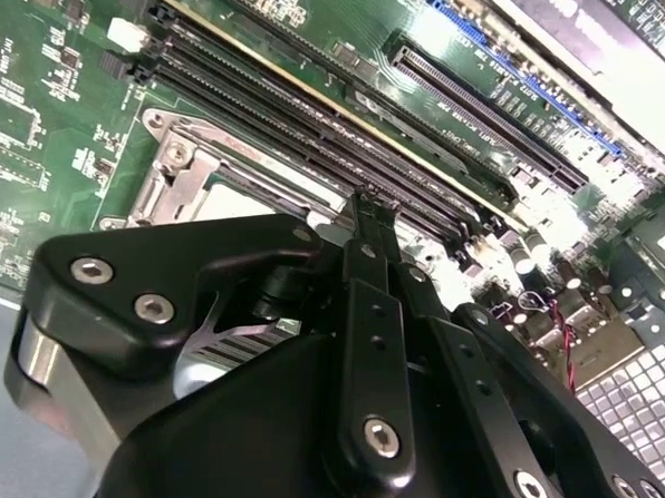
| camera-to-point at column 578, row 404 distance | 9.8 centimetres |
| the point at column 107, row 54 camera depth | 12.9 centimetres |
| depth order the point at column 466, row 440 vs the point at column 609, row 165 - farther | the point at column 609, row 165 |
| camera depth of the point at column 212, row 172 | 16.8 centimetres |
| measured distance the point at column 609, row 165 to the point at column 212, row 172 | 15.5 centimetres |
| the point at column 268, row 192 depth from viewpoint | 17.6 centimetres |
